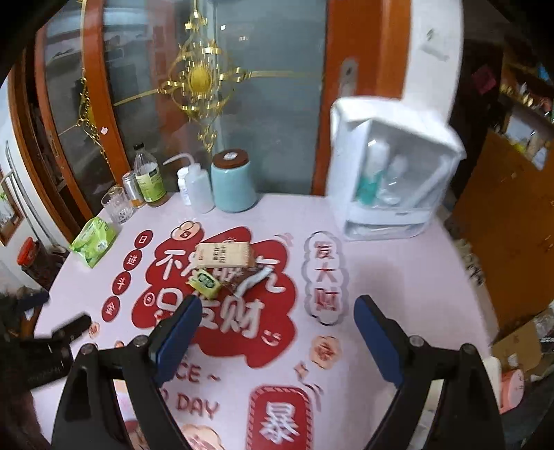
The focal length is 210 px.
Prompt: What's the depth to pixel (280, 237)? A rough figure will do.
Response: roughly 48 cm

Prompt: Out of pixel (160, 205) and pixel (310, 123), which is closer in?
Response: pixel (310, 123)

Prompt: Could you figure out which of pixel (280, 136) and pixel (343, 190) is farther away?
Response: pixel (280, 136)

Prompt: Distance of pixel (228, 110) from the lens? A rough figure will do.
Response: roughly 46 cm

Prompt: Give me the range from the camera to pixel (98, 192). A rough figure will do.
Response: roughly 69 cm

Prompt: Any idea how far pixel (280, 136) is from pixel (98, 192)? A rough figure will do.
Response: roughly 84 cm

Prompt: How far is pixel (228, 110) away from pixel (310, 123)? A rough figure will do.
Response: roughly 21 cm

